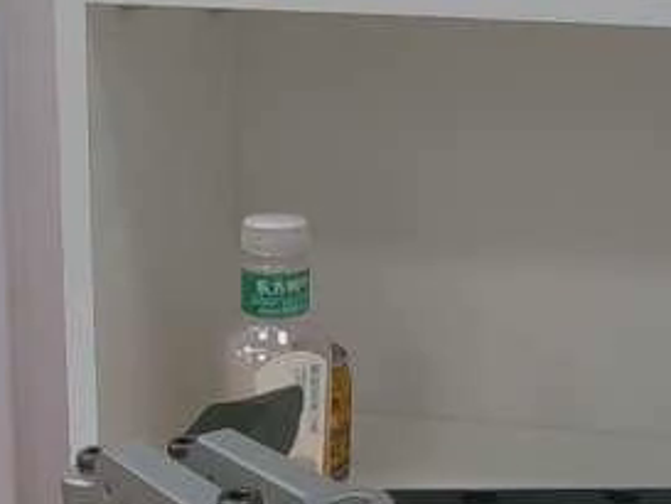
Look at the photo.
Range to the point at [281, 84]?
It's 77.9 cm away.
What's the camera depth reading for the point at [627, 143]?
Roughly 71.8 cm from the viewpoint.
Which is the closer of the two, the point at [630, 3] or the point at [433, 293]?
The point at [630, 3].
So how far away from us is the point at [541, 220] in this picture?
Looks like 74.9 cm.
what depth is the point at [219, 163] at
76.4 cm.
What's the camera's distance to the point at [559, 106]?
The camera is 72.6 cm from the point at [559, 106].
